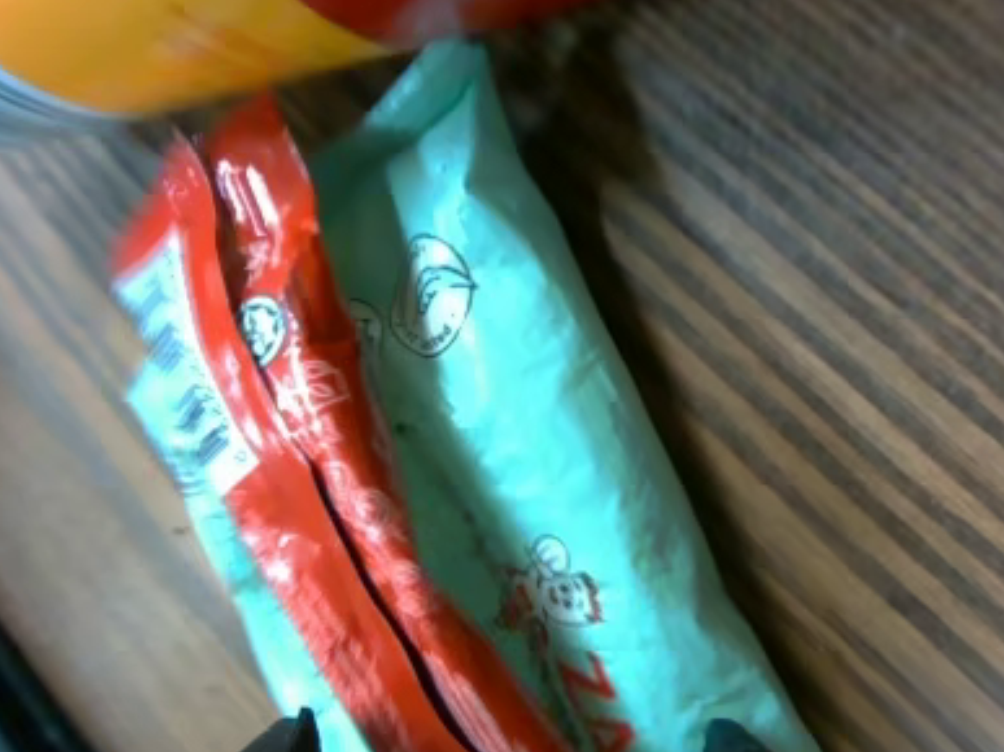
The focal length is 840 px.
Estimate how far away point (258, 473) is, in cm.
10.2
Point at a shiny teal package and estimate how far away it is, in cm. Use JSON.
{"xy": [553, 519], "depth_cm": 9.5}
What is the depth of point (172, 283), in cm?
10.7
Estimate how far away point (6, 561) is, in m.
0.24
